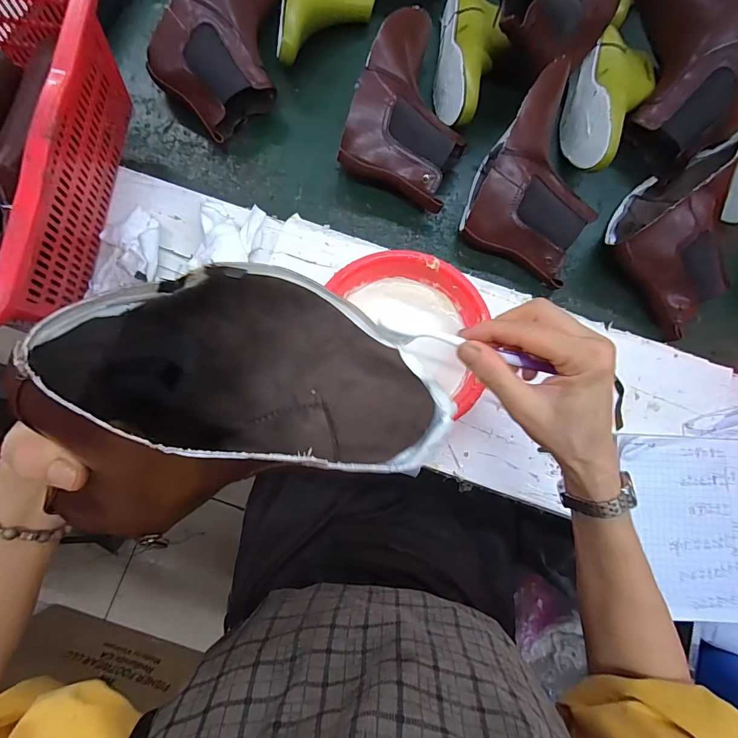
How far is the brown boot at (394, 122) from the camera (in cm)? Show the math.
Edge pixels: (424, 9), (361, 178)
Real size ≈ 24.1 cm
Apparent size = √((424 - 361)² + (178 - 9)²) = 180 px
Focal length ≈ 380 px
Depth = focal length · real size / apparent size = 380 · 24.1 / 180 = 50.9 cm
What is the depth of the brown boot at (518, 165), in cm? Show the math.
Edge pixels: (567, 59), (472, 246)
Real size ≈ 27.4 cm
Apparent size = √((567 - 472)² + (246 - 59)²) = 210 px
Depth = focal length · real size / apparent size = 380 · 27.4 / 210 = 49.6 cm
